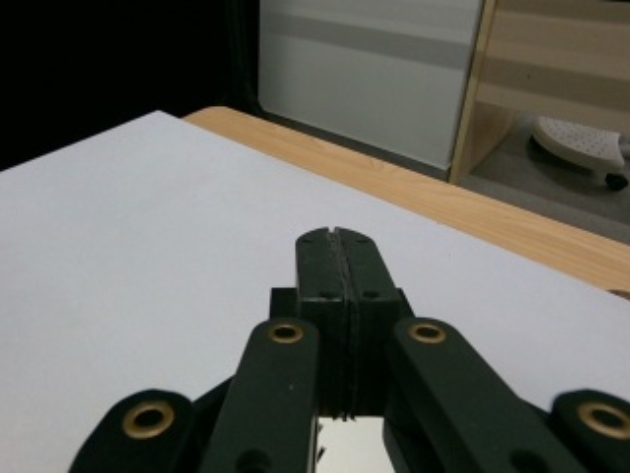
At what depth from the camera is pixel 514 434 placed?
5.2 cm

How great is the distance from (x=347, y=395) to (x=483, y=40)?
1.423 meters

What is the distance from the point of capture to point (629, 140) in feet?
5.849

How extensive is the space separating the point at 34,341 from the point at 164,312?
0.271 ft

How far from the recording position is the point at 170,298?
29.7 cm

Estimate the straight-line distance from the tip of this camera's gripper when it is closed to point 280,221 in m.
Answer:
0.259

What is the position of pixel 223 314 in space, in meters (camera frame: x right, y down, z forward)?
(-0.062, 0.052, 0.286)

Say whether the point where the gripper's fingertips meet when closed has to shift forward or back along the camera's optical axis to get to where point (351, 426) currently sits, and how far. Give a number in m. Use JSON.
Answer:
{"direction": "forward", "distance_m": 0.088}

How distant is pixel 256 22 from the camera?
4.347 ft

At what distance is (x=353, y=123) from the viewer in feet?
5.427

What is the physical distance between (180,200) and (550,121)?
1787 millimetres

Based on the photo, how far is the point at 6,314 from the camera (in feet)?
0.934

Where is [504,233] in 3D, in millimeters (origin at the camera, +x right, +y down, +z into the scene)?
(168, -3, 387)

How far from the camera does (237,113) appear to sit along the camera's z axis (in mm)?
603

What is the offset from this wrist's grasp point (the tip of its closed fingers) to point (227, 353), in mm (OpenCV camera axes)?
(-57, 66, 148)

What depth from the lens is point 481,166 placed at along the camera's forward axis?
5.583 feet

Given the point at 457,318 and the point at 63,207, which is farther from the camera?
the point at 63,207

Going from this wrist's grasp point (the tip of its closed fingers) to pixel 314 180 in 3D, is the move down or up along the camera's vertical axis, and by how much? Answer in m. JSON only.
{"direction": "up", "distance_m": 0.062}

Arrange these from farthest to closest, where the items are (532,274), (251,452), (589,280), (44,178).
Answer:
(44,178), (589,280), (532,274), (251,452)

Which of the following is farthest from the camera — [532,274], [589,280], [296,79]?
[296,79]

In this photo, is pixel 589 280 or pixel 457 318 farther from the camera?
pixel 589 280

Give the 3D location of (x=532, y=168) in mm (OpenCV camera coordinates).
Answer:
(839, -263, 1689)

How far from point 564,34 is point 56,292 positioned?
4.480 feet

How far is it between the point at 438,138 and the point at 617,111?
500 millimetres

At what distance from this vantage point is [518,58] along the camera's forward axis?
1.269m

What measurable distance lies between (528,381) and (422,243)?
0.129 meters

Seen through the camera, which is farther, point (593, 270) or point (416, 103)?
point (416, 103)
